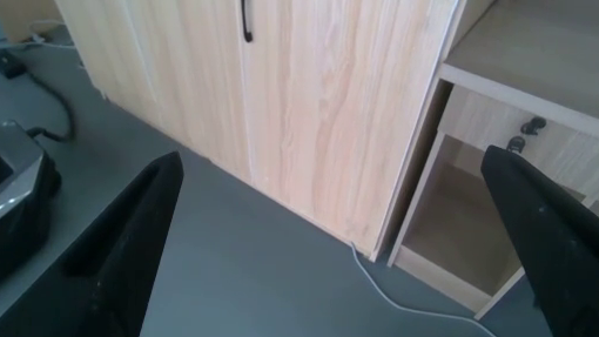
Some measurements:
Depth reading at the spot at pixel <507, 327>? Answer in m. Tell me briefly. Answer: I'd say 0.955 m.
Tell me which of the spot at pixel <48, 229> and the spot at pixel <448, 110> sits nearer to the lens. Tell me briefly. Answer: That would be the spot at pixel <448, 110>.
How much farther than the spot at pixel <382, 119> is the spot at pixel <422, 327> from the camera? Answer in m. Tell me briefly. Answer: Just about 0.220 m.
